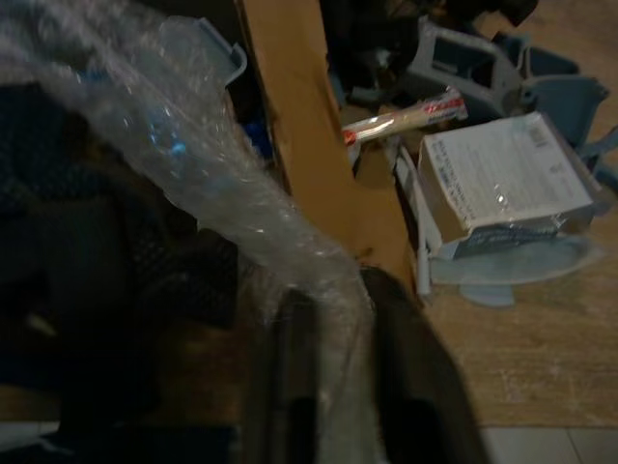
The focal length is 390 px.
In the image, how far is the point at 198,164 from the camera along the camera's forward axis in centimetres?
9.5

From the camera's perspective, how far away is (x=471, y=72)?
291 millimetres

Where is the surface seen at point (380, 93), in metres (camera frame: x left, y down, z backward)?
(-0.052, -0.095, -0.282)

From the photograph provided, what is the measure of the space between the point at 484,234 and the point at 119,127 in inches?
8.12

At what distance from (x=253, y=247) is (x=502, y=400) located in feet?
0.660

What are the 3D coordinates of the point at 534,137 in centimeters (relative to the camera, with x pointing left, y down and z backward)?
(-14.7, -5.7, -25.4)

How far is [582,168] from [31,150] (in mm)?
281

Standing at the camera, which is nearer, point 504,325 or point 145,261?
point 145,261

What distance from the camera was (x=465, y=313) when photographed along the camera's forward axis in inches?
9.55

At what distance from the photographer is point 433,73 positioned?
261mm

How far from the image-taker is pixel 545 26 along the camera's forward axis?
0.409 metres

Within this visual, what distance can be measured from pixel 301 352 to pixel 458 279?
8.22 inches

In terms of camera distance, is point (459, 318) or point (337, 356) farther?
point (459, 318)

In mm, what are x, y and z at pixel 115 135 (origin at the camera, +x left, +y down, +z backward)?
(48, -22, -97)

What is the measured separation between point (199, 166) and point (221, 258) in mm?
23

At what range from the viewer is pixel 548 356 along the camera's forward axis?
243 mm

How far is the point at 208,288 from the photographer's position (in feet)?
0.320

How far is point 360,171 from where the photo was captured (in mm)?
246

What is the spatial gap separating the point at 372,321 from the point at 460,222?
6.62 inches

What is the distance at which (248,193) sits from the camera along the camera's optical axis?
0.094 meters

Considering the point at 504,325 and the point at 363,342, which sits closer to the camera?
the point at 363,342
